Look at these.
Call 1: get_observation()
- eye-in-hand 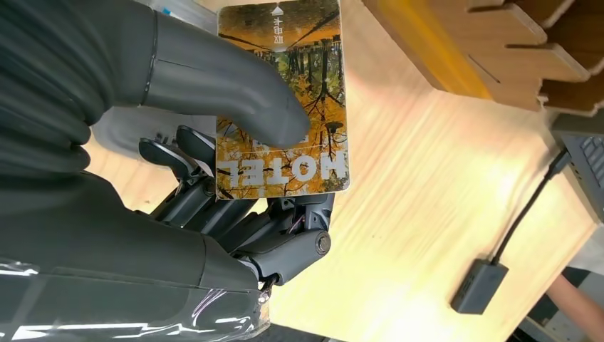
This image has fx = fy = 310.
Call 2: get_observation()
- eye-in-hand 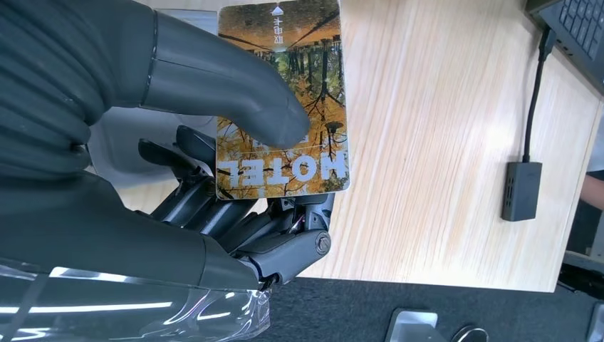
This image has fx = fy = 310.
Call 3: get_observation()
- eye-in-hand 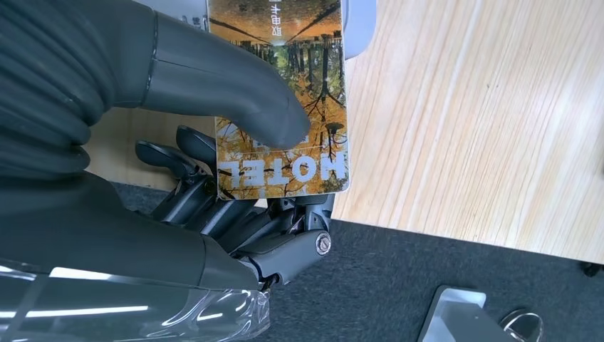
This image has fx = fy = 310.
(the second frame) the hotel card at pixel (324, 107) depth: 11.9 centimeters.
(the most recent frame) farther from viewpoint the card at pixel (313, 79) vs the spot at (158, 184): The spot at (158, 184).
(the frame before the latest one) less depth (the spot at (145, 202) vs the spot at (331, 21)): The spot at (331, 21).
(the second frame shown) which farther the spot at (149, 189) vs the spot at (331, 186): The spot at (149, 189).
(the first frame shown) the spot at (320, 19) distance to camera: 12.2 centimeters.
